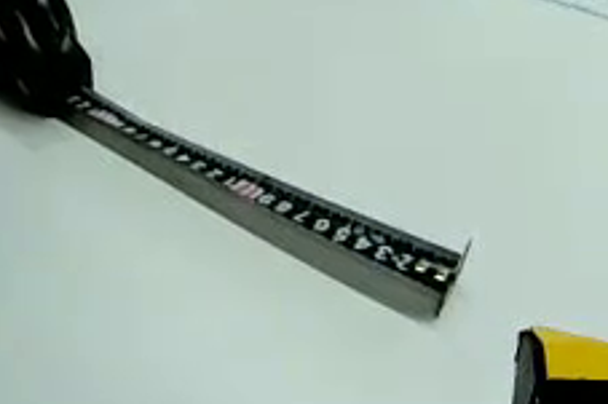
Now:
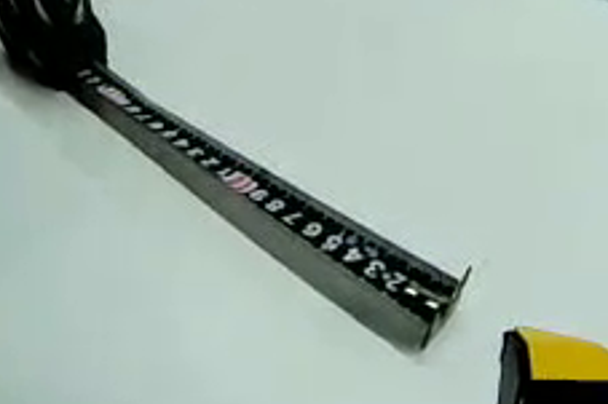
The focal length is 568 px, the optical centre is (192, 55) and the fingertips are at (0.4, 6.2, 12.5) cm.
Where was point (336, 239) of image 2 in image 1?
[344, 231]
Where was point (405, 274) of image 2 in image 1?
[412, 254]
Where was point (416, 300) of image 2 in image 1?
[425, 275]
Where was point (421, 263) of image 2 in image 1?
[425, 243]
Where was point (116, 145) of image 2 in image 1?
[113, 164]
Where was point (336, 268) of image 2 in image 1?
[348, 256]
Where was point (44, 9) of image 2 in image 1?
[34, 38]
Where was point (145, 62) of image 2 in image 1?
[125, 83]
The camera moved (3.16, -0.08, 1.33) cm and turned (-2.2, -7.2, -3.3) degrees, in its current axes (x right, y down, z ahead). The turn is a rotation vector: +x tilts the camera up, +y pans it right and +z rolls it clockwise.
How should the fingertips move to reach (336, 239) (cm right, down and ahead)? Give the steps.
In image 1: (344, 231)
Lens distortion: large, but it has little effect on this depth
Corrected for the turn = (344, 231) rotated by (2.2, 7.2, 3.3) degrees = (411, 225)
Disparity in x = 411 - 336 = 75 px
Pixels from centre = 411 - 192 = 219 px
Depth = (focal length * move right - pixels from centre * move ahead) / disparity = (568 * 3.16 - 219 * 1.33) / 75 = (1794.88 - 291.27) / 75 = 1503.61 / 75 = 20.0 cm
Right of the camera: about 5.4 cm
Down from the camera: about 6.9 cm
Offset = (right, down, depth) - fingertips = (5.4, 6.9, 20.0) - (0.4, 6.2, 12.5) = (5.0, 0.7, 7.5) cm
Between the fingers? no
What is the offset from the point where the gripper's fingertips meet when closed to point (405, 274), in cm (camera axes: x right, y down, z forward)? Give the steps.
In image 1: (412, 254)
Lens distortion: large, but it has little effect on this depth
Corrected for the turn = (412, 254) rotated by (2.2, 7.2, 3.3) degrees = (483, 255)
Disparity in x = 483 - 405 = 78 px
Pixels from centre = 483 - 192 = 291 px
Depth = (focal length * move right - pixels from centre * move ahead) / disparity = (568 * 3.16 - 291 * 1.33) / 78 = (1794.88 - 387.03) / 78 = 1407.85 / 78 = 18.0 cm
Right of the camera: about 7.5 cm
Down from the camera: about 7.7 cm
Offset = (right, down, depth) - fingertips = (7.5, 7.7, 18.0) - (0.4, 6.2, 12.5) = (7.1, 1.5, 5.5) cm
Between the fingers? no
